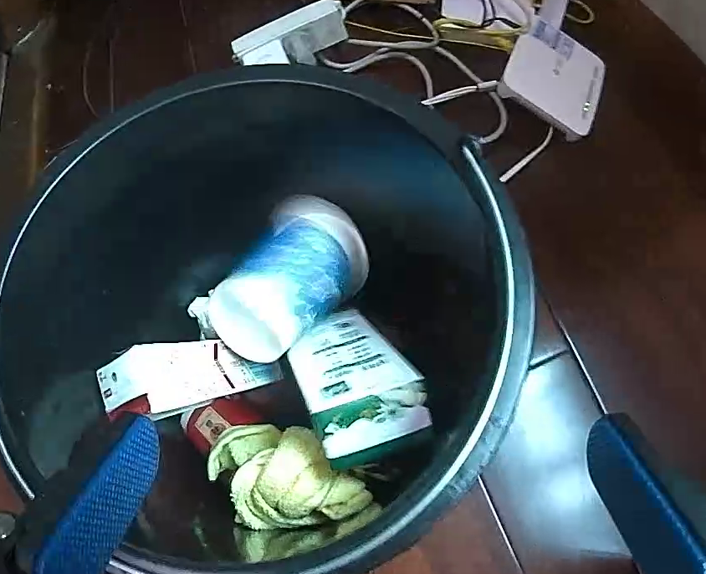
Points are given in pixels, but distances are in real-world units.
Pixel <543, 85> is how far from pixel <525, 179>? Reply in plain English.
Around 0.112 meters.
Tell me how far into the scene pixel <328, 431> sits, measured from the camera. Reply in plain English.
It's about 0.228 meters away.
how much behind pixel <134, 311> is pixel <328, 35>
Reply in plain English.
Roughly 0.225 meters farther from the camera.
